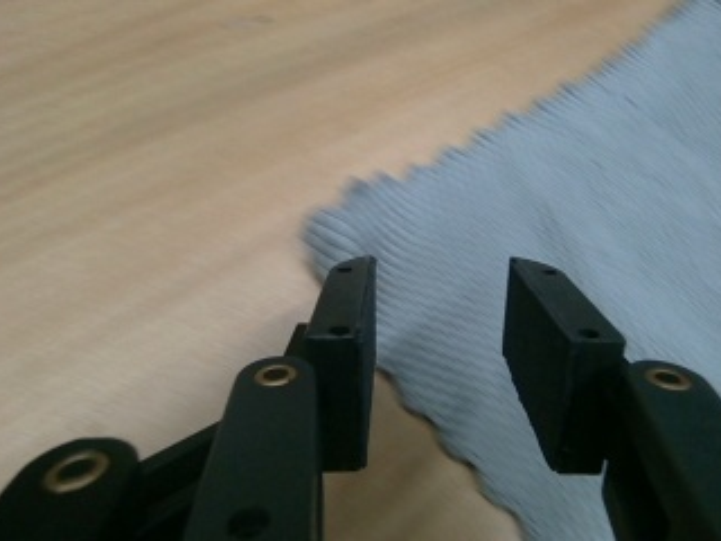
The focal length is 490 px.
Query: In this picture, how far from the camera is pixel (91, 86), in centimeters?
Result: Approximately 15.8 centimeters.
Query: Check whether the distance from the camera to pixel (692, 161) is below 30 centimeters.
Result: Yes
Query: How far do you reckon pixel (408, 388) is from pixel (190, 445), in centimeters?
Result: Estimated: 6.3 centimeters.
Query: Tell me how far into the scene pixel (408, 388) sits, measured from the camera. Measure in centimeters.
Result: 11.9 centimeters.
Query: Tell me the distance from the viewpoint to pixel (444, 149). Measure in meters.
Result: Roughly 0.157 meters from the viewpoint.
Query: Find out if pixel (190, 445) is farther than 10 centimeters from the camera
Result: No
